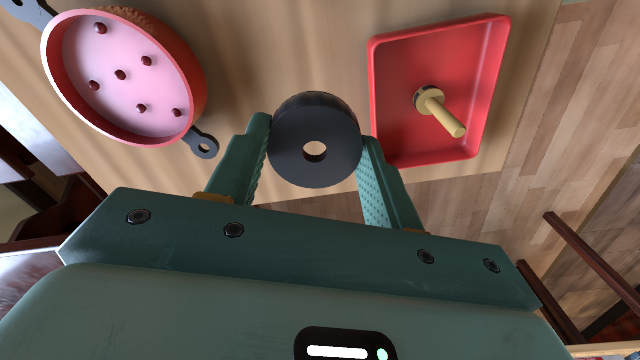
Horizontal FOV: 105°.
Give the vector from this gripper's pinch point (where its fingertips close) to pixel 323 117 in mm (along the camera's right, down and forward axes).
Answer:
(5, -7, -24)

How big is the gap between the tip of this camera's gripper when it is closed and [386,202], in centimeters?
6.6

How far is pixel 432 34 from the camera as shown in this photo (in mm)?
260

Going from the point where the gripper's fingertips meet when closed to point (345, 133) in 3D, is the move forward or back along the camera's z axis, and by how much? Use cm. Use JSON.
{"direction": "back", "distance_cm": 1.8}

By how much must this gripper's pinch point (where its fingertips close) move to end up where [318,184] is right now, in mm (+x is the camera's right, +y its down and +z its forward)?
(2, 28, 3)

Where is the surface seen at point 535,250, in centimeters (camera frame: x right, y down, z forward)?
(162.0, 53.0, 186.1)

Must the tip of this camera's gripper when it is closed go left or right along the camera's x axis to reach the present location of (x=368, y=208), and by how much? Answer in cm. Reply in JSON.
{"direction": "right", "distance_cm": 2.6}

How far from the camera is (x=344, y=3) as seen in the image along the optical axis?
0.246m

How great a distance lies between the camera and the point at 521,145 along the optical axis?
4.217 ft

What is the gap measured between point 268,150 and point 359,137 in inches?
2.00

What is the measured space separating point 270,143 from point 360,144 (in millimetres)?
49

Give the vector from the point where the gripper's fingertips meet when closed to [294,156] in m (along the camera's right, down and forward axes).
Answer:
(-0.011, 0.012, -0.010)

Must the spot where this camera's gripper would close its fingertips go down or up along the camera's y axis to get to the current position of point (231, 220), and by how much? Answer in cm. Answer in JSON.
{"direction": "down", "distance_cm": 3.5}

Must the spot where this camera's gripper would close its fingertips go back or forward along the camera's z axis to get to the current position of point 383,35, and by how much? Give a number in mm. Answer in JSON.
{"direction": "forward", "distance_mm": 97}

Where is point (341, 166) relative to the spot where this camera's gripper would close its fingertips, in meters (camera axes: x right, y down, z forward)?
(0.016, 0.017, -0.005)

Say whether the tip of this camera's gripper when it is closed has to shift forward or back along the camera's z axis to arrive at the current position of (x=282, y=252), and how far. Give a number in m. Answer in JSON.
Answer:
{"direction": "back", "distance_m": 0.093}

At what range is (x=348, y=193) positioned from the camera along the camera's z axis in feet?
4.835

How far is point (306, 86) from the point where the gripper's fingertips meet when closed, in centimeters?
16.9

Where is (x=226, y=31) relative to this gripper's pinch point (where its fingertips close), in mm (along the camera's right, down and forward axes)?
(-95, -130, 108)

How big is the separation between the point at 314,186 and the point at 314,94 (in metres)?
0.055
